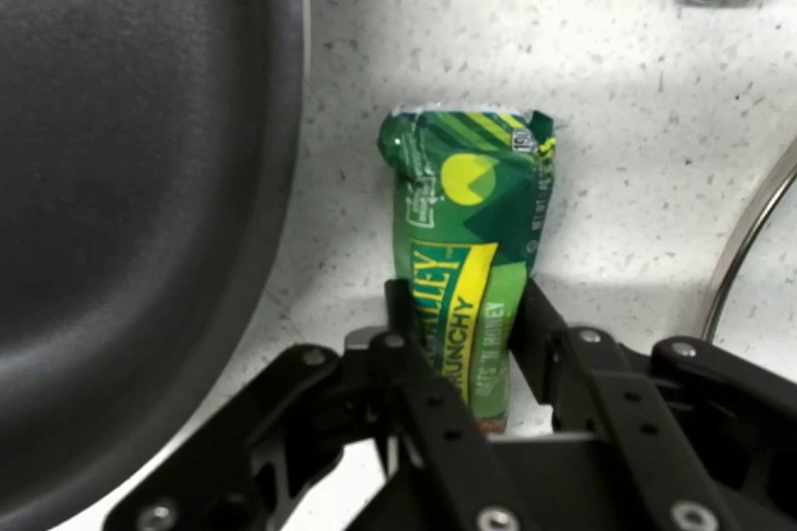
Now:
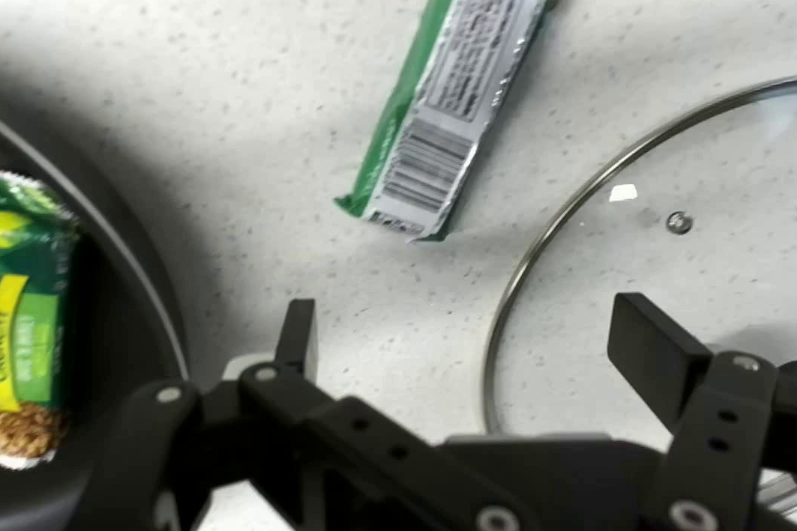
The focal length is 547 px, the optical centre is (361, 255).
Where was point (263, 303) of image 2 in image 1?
[400, 80]
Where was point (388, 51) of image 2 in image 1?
out of view
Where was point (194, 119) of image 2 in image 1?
out of view
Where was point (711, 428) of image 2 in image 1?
on the gripper
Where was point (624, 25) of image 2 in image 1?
out of view
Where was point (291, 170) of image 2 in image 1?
out of view
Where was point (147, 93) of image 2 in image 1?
out of view
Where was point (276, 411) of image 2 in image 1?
on the gripper
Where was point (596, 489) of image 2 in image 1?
on the gripper
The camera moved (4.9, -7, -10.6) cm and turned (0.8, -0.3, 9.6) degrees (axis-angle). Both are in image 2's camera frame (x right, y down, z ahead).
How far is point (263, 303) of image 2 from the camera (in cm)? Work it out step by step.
Same point in image 1: (400, 80)
Lens distortion: small
With the camera's turn undone = (400, 80) rotated by (-0.8, 0.3, -9.6) degrees = (374, 84)
Disparity in y = 84 - 303 = -219 px
Pixels from centre = 84 - 255 = -171 px
Depth = (focal length * move down - pixels from centre * move ahead) / disparity = (547 * (-7) - (-171) * (-10.6)) / (-219) = (-3829 - 1812.6) / (-219) = -5641.6 / (-219) = 25.8 cm
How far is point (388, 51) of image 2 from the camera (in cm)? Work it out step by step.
Same point in image 1: out of view, so can't triangulate
Depth ~ 21.7 cm
